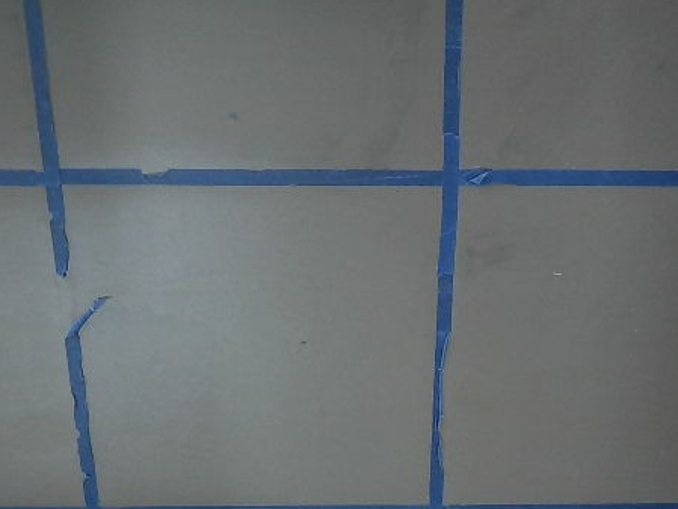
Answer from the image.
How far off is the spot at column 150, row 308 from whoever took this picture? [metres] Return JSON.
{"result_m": 0.460}
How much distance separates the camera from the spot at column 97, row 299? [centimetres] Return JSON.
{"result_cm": 46.0}
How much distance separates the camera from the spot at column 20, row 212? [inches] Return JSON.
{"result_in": 17.6}
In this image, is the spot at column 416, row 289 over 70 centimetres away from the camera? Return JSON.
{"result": false}
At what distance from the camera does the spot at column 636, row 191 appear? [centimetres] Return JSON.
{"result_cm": 43.0}
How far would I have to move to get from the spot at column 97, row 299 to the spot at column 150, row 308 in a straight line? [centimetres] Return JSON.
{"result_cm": 3.4}
